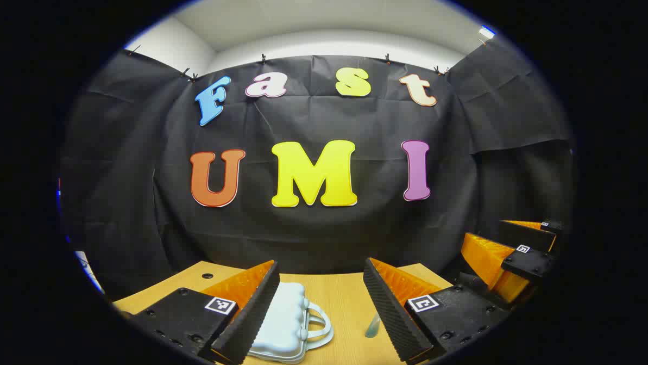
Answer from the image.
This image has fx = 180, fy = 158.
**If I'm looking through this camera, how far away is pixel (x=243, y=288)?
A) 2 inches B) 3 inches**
B

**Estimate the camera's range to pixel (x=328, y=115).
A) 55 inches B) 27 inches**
B

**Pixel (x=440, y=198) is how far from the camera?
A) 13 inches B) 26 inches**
B

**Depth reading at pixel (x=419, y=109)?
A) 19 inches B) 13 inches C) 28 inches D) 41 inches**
C

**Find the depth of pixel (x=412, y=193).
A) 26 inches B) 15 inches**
A

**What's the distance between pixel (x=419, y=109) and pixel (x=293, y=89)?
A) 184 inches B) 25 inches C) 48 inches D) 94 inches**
B

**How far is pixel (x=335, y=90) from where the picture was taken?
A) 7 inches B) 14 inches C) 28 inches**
C

